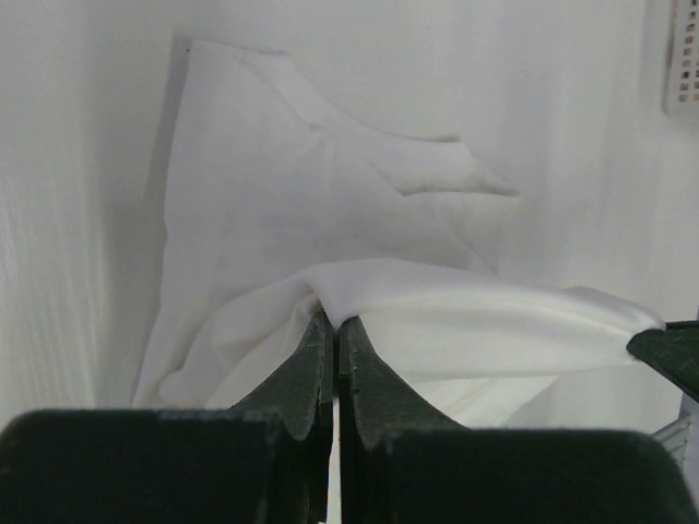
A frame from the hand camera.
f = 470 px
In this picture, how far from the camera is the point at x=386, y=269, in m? I'd say 0.165 m.
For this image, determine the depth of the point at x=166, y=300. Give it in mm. 247 mm, roughly.
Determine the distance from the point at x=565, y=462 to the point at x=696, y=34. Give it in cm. About 56.8 cm apart.
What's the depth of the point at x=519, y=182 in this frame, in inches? 15.0 in, roughly.
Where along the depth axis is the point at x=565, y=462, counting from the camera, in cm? Around 3.1 cm.
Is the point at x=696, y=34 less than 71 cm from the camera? Yes
